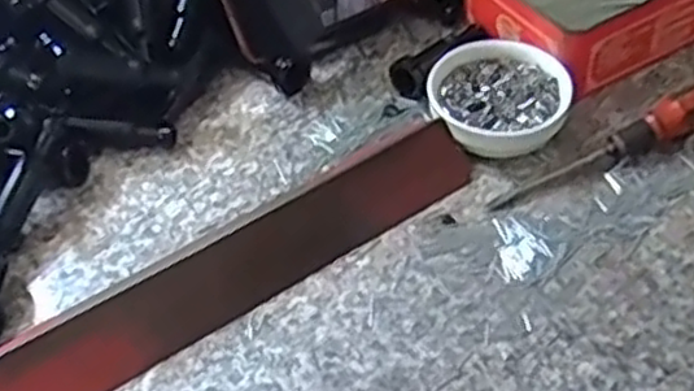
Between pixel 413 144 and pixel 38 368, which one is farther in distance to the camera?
pixel 413 144

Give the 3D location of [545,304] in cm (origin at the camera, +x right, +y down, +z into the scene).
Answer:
(8.9, 4.8, 40.2)

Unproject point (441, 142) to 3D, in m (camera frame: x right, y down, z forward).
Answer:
(0.048, -0.028, 0.451)

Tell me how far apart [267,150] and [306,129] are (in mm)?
25

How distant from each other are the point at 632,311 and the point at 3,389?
272mm

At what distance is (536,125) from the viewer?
0.447 metres

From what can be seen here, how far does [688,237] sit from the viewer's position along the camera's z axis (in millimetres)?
423

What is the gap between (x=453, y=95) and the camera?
47.2 cm

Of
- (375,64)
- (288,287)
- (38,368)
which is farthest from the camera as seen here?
(375,64)

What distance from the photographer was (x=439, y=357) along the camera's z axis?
1.270ft

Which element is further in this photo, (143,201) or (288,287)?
(143,201)

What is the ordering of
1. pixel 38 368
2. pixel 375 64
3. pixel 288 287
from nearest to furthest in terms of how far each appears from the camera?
pixel 38 368
pixel 288 287
pixel 375 64

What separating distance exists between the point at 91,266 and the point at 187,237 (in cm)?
4.8

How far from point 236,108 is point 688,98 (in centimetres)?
24.3

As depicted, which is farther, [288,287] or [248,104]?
[248,104]

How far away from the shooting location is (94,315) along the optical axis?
387 mm

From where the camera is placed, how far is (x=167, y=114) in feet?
1.615

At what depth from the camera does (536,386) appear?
37.6 centimetres

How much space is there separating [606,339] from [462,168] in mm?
112

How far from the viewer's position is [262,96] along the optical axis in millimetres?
507

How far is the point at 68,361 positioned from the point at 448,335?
0.540ft

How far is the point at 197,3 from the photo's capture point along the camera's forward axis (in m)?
0.510

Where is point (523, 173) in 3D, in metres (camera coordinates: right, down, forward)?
(0.091, -0.012, 0.454)
